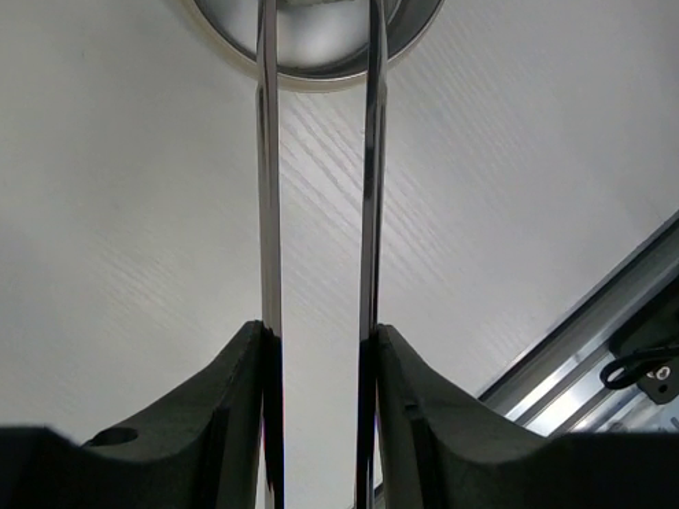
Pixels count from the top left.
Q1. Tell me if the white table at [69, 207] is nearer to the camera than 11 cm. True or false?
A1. False.

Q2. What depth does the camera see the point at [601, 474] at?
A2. 3.3 cm.

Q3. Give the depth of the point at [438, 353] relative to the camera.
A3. 32.3 cm.

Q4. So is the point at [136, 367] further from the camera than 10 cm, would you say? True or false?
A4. True.

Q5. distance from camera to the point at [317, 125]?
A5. 26.8 cm.

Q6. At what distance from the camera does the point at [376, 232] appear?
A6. 28.9 cm.

